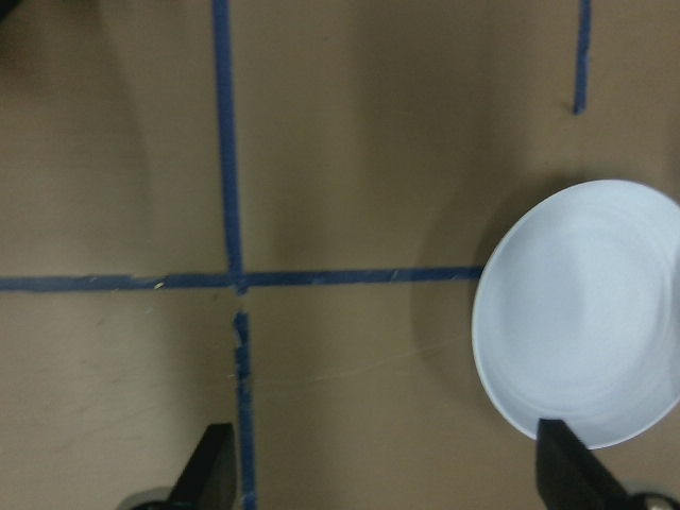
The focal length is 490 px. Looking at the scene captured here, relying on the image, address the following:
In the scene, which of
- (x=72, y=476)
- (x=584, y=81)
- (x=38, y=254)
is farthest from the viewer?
(x=584, y=81)

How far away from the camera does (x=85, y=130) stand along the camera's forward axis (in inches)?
11.35

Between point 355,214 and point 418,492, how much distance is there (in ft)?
0.710

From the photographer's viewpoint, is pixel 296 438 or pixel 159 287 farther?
pixel 296 438

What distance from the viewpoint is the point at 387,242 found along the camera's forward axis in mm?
338

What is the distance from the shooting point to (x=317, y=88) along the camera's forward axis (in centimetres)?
31.2

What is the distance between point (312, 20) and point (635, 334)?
0.337 m

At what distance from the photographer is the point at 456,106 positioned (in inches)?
13.12

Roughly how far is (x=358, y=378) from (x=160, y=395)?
0.435ft

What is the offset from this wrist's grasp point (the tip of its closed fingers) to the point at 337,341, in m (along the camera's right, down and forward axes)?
(-0.016, 0.001, 0.181)

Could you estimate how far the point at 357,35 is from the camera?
0.312 meters

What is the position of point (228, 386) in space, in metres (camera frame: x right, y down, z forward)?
(-0.076, 0.086, 0.330)

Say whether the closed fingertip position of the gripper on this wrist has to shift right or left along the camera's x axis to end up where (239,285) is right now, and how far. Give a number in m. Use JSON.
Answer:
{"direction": "left", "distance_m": 0.080}

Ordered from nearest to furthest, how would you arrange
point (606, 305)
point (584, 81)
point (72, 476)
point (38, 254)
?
point (38, 254)
point (72, 476)
point (584, 81)
point (606, 305)

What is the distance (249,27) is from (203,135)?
71mm

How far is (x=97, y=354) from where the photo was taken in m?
0.309

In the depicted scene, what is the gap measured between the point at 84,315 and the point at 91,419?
0.226ft

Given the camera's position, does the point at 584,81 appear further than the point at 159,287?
Yes

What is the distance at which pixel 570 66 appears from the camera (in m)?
0.346

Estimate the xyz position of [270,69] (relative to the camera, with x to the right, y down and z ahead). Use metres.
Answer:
(-0.045, -0.116, 0.305)

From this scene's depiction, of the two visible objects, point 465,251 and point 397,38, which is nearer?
point 397,38

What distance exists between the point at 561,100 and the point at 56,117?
328 millimetres

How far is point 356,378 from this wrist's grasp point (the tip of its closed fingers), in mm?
190

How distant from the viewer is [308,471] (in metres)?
0.351

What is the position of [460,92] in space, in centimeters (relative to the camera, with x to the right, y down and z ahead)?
(7.9, -11.1, 33.2)

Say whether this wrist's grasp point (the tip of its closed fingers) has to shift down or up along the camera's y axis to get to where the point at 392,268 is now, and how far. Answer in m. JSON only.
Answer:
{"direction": "up", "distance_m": 0.050}

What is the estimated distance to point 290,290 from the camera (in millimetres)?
329
